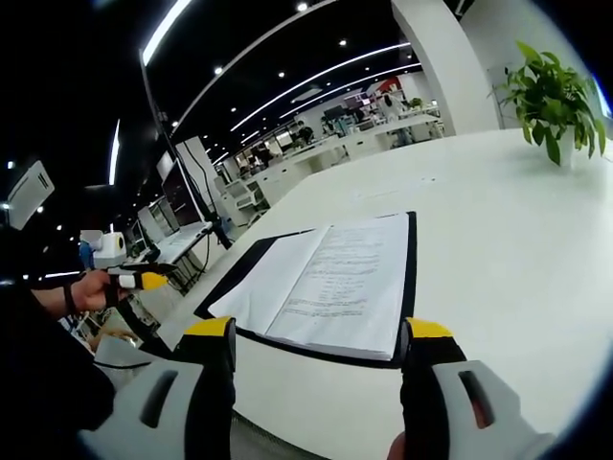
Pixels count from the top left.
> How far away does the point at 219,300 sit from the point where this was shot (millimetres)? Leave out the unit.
420
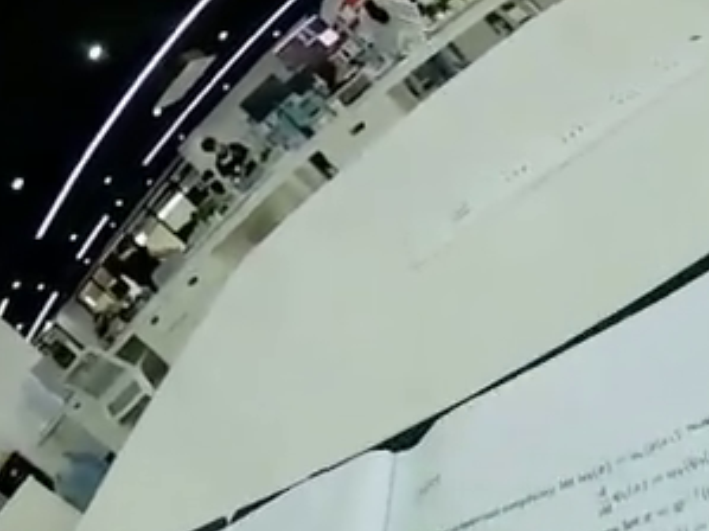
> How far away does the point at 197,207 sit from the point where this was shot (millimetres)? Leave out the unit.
5300
